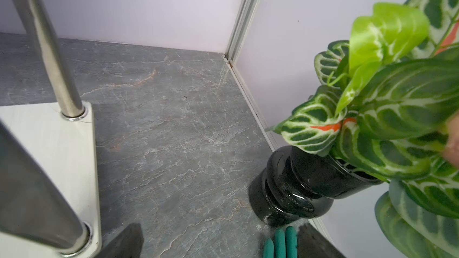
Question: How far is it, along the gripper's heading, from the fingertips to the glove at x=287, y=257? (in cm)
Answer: 10.9 cm

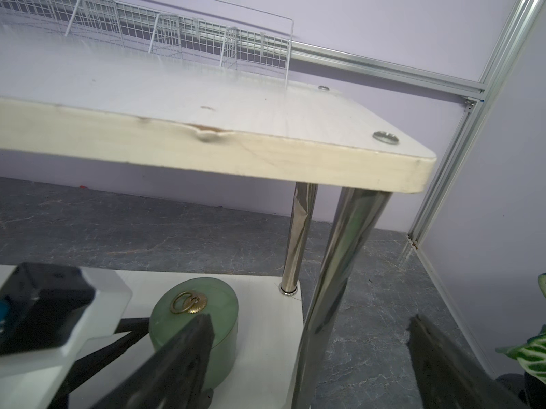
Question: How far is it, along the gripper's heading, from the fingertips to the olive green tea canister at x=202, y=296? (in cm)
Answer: 10.5 cm

